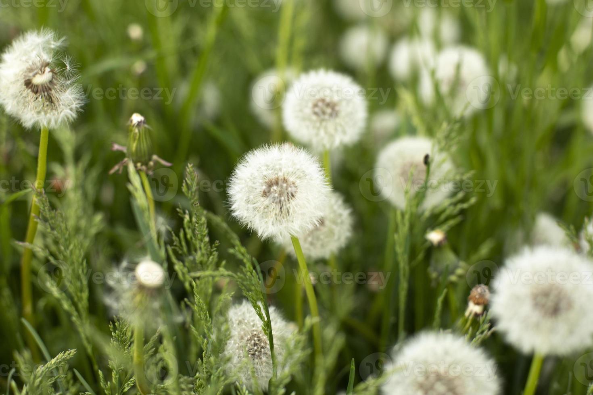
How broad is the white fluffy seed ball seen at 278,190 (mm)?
44 mm
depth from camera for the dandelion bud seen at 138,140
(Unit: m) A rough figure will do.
0.34 m
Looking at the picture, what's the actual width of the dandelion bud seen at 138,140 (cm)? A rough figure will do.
1 cm
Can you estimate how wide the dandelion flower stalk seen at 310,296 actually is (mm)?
3 mm
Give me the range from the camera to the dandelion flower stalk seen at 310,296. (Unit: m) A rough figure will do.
0.34 m
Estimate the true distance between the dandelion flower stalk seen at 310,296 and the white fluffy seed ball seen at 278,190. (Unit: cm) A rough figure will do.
5 cm
